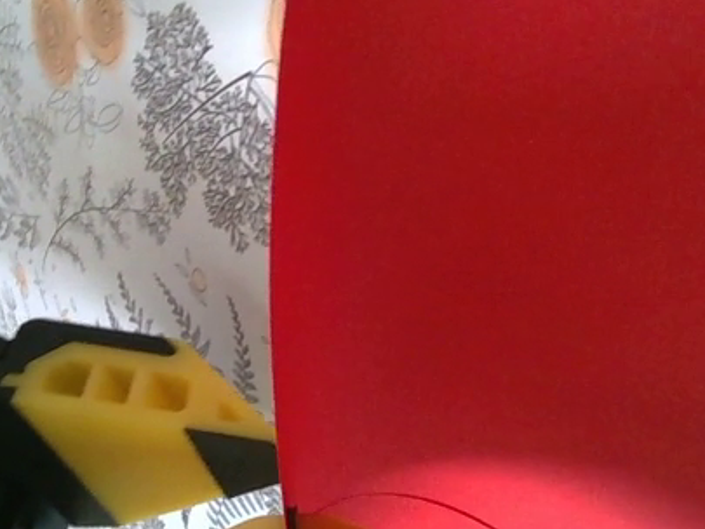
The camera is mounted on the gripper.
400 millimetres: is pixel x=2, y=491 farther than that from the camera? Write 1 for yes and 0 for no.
0

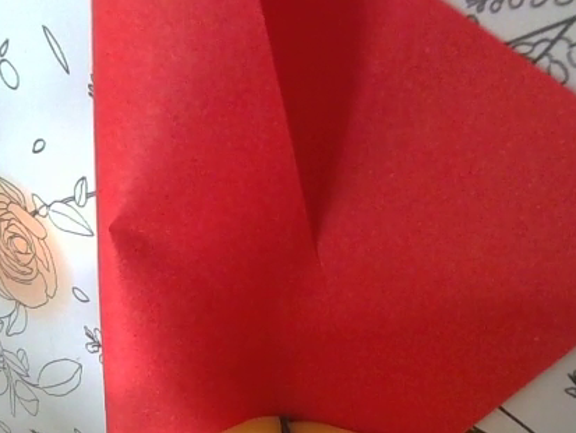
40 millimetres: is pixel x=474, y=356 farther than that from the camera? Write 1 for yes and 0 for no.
1

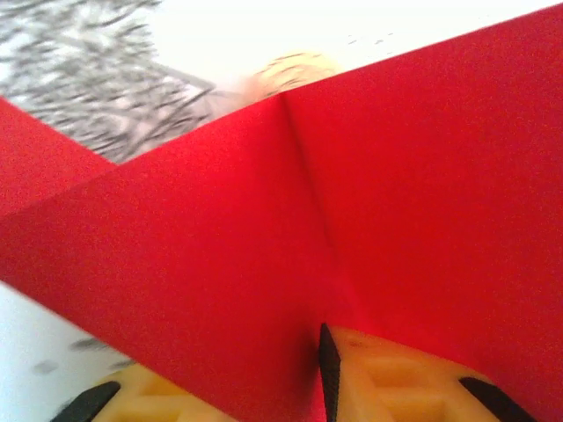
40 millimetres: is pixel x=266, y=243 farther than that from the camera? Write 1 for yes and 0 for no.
1

